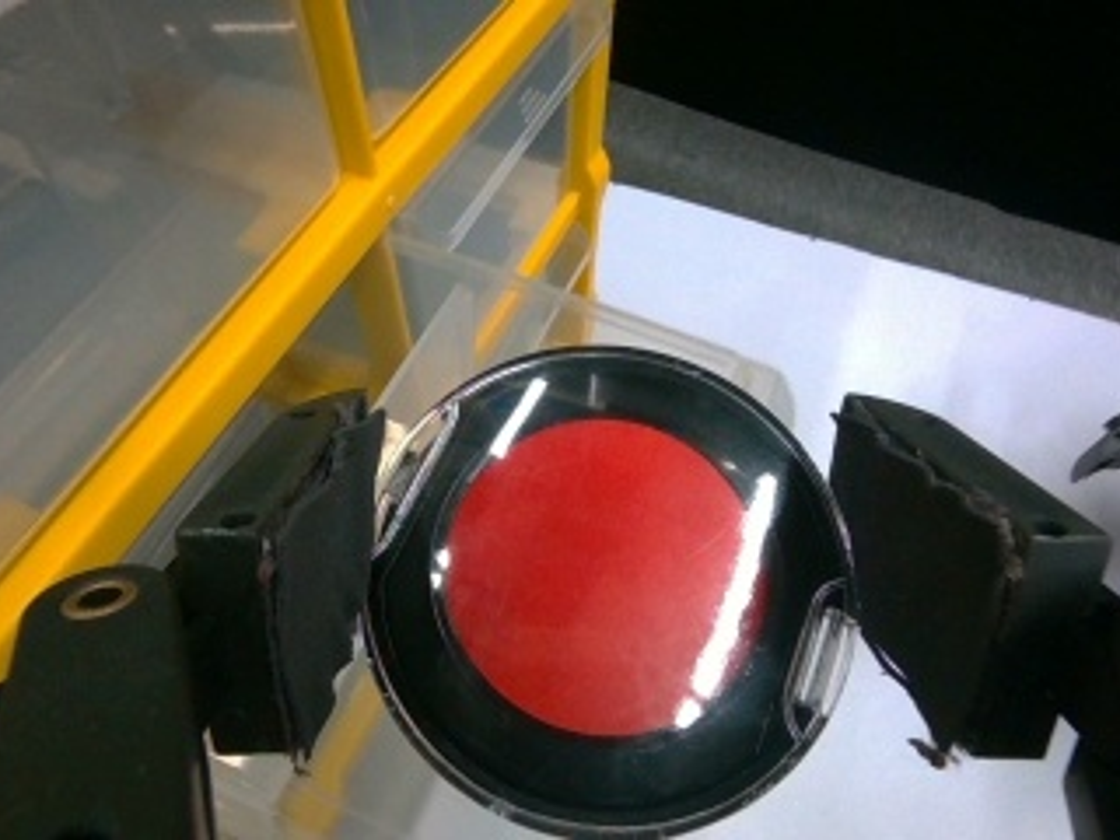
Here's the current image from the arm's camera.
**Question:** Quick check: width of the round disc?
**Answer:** 30 millimeters

